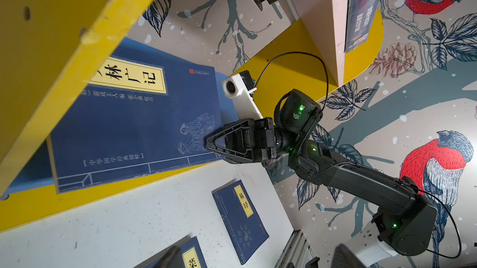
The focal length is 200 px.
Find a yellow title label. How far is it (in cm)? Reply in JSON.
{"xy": [239, 191], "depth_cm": 61.2}
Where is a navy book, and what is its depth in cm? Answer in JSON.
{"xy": [243, 223], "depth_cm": 56.4}
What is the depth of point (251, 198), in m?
0.68
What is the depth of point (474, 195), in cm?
63.6
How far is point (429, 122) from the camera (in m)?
0.66
